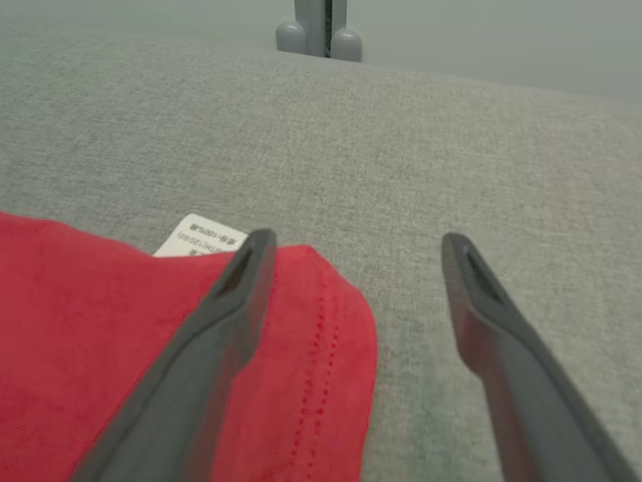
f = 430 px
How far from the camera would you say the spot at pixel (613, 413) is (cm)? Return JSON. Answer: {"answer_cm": 11.6}
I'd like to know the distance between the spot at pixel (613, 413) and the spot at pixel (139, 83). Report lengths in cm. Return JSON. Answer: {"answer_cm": 24.7}
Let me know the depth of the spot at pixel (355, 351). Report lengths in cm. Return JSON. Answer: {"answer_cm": 11.3}
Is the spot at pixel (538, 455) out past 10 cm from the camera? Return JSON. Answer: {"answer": false}
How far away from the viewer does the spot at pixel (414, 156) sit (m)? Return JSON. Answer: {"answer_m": 0.186}
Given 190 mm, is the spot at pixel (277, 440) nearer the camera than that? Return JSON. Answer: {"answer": true}
